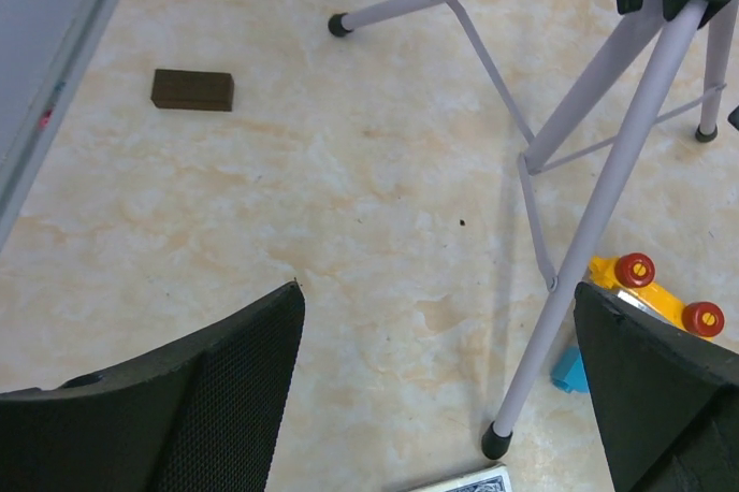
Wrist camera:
For a two-finger grasp, how wide is the dark brown block at pixel 191,89?
Options: 1 centimetre | 6 centimetres | 3 centimetres | 2 centimetres
3 centimetres
At what distance from the camera does the dark brown block at pixel 191,89 appear?
Options: 118 centimetres | 81 centimetres | 38 centimetres | 56 centimetres
38 centimetres
What size is the dark brown block at pixel 191,89 along its longest edge?
Options: 4 centimetres | 9 centimetres | 6 centimetres
6 centimetres
